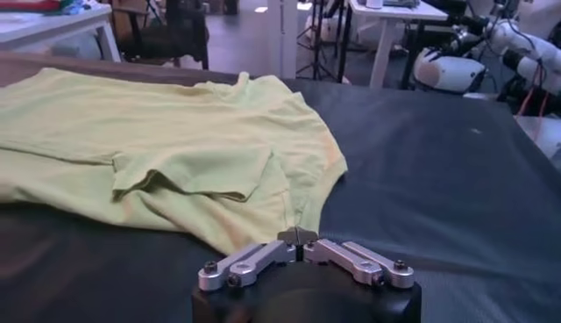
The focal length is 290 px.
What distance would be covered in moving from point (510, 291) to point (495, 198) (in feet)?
0.400

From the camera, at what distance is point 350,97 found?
51.5cm

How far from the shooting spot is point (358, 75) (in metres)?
2.643

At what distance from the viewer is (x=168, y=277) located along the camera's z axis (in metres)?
0.240

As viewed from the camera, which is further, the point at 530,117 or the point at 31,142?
the point at 530,117

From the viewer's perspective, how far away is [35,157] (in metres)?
0.352

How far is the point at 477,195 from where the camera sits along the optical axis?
330 mm

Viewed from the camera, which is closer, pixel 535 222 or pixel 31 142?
pixel 535 222

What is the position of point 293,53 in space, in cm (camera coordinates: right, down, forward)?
(4.5, -45.2, 115.2)

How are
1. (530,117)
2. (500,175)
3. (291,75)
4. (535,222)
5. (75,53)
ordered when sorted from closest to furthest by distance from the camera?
(535,222) → (500,175) → (291,75) → (530,117) → (75,53)

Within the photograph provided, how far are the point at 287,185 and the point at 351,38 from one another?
345.1cm

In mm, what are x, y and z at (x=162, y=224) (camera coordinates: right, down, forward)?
(-115, 56, 278)

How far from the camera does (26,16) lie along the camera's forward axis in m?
0.903

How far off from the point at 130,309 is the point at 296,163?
22.3 cm

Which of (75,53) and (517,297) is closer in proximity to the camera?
(517,297)

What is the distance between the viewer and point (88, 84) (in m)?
0.521

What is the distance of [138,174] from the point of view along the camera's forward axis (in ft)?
1.021

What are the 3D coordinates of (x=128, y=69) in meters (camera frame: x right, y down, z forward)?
(-0.313, -0.197, 0.585)

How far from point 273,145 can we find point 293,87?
199mm

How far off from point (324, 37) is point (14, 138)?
3555 millimetres

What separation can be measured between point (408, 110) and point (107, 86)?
53.6 cm

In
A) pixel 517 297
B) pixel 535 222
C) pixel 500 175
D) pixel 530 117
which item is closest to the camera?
pixel 517 297

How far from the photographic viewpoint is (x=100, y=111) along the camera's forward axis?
1.469 ft
